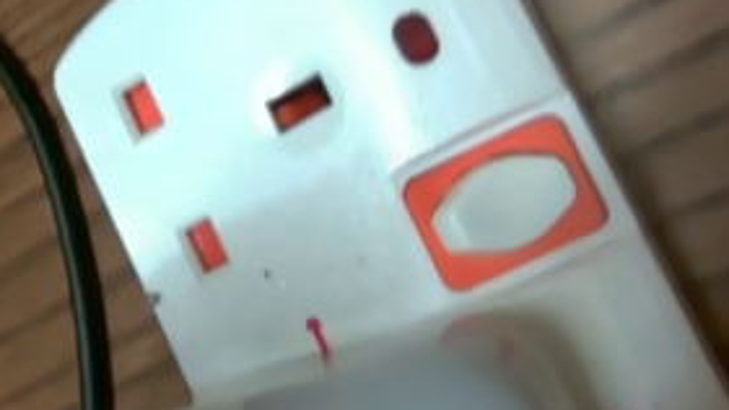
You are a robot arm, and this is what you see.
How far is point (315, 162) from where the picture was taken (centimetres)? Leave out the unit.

11.2

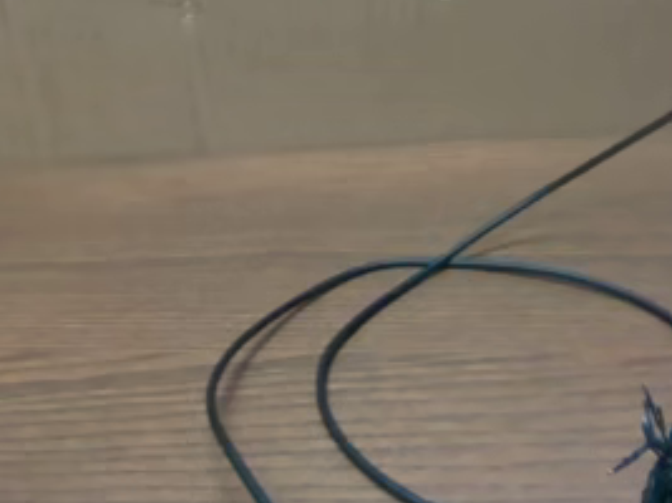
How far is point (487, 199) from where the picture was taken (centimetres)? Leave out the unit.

54.9

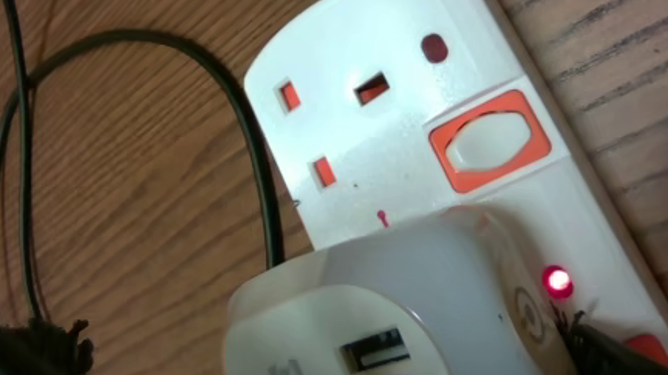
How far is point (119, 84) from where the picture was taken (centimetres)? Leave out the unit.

21.1

